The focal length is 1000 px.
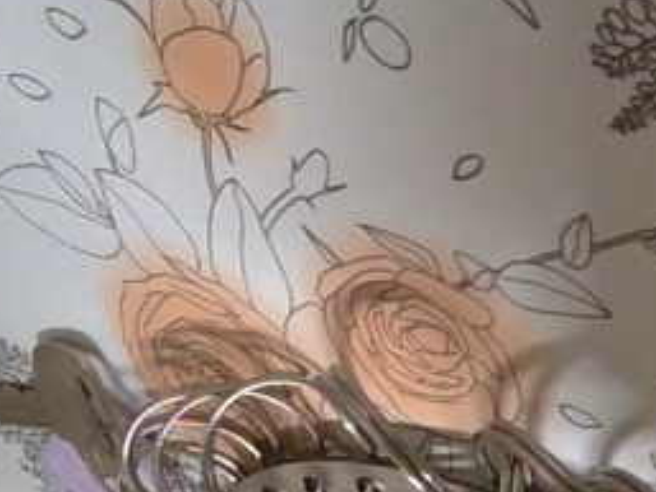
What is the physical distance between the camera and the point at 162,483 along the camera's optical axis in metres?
0.172

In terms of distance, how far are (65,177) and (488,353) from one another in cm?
6.4

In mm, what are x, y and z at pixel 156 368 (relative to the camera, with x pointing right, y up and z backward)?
(-25, -18, -154)

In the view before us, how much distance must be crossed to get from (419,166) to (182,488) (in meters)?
0.095

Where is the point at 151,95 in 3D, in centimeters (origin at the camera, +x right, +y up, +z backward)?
(-1.9, 1.7, -11.6)

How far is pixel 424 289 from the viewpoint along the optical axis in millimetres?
105

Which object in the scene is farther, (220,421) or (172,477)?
(172,477)

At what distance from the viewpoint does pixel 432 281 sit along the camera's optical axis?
0.104 meters

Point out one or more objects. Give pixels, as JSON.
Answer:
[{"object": "keyring", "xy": [287, 490]}]

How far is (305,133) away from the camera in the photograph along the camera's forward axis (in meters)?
0.103

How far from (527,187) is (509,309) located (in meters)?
0.016

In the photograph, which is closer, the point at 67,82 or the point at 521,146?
the point at 521,146

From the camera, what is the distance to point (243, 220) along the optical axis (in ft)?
0.390

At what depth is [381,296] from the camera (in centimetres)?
11.0

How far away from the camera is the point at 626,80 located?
0.075m

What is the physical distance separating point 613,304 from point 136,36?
59 millimetres

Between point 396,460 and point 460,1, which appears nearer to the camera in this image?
point 460,1

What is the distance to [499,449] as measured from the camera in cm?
11.1
